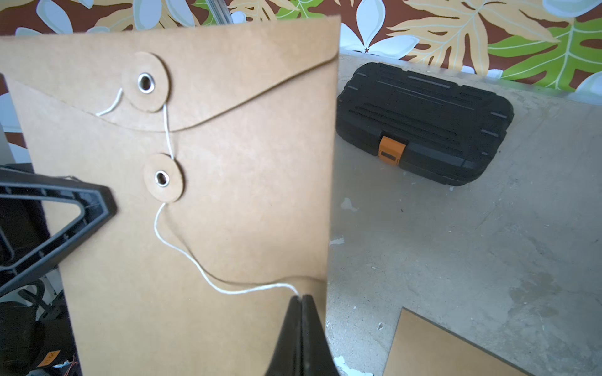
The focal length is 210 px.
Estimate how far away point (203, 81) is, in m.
0.091
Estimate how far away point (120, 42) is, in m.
0.095
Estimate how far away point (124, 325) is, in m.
0.137
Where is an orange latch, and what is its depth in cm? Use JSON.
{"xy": [392, 148], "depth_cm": 33.9}
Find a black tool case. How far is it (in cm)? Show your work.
Position in the image: (448, 120)
Endpoints: (409, 171), (433, 77)
Span in the image = √((433 − 409)² + (171 − 77)²) = 97 px
Real span ≈ 15.2 cm
Distance = focal length × real span ÷ span in the image = 210 × 15.2 ÷ 97 = 32.9 cm
